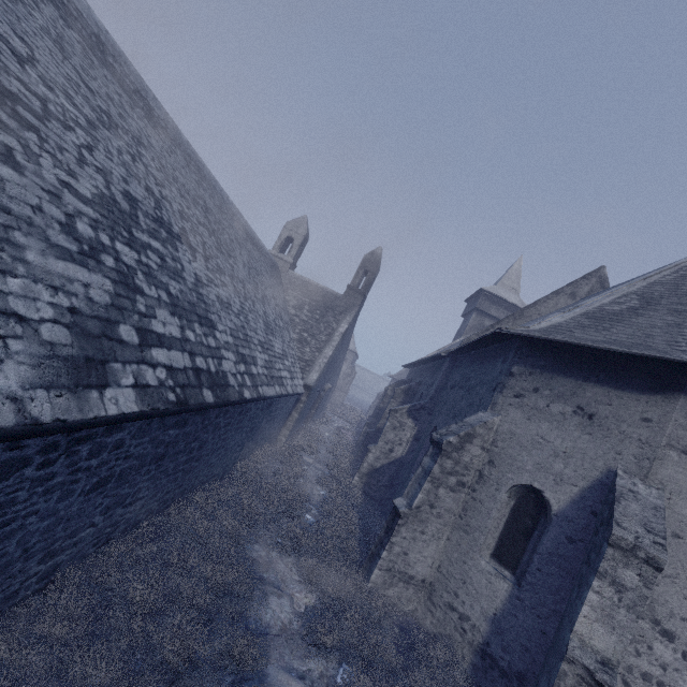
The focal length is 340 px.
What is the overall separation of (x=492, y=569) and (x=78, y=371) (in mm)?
8341

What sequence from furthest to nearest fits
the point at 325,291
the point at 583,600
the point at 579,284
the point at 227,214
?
the point at 325,291 > the point at 579,284 > the point at 227,214 > the point at 583,600

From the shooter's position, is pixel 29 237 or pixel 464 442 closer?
pixel 29 237

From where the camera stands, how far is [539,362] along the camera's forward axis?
27.7 feet

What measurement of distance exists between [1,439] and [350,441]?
22112 mm

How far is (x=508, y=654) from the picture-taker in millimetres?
6539

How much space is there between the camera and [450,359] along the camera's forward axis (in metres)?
14.9

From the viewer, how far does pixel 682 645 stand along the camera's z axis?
228 inches

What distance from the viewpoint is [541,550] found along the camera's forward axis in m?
6.83

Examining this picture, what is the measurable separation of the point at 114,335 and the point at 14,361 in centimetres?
140

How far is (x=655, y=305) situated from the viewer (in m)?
7.95

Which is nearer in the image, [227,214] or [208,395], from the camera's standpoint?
[208,395]

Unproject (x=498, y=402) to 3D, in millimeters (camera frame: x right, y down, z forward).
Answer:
(3965, 1496, 8781)

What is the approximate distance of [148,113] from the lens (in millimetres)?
9398

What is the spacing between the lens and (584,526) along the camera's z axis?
6.50 metres

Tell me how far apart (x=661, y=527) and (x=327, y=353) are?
1416 cm

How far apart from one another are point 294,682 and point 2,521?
14.6 feet

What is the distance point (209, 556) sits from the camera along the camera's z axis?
6.27 metres

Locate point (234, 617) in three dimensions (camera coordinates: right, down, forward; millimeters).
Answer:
(-1756, 4419, 5535)

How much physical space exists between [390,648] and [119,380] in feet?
21.3

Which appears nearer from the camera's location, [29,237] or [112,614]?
[29,237]

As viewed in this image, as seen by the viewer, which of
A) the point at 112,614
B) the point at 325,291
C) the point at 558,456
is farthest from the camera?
the point at 325,291

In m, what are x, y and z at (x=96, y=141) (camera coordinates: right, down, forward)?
(-4.24, -3.47, 5.88)
